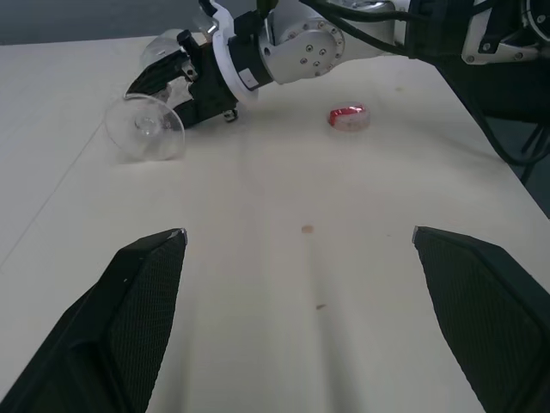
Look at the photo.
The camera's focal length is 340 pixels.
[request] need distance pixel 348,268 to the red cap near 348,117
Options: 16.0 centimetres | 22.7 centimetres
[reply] 16.0 centimetres
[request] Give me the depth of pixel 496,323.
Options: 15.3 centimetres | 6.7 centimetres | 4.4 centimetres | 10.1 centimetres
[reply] 6.7 centimetres
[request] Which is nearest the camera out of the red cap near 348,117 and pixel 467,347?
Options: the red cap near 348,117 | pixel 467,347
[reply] pixel 467,347
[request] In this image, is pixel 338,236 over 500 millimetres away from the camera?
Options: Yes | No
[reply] No
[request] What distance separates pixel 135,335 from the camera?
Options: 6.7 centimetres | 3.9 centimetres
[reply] 6.7 centimetres
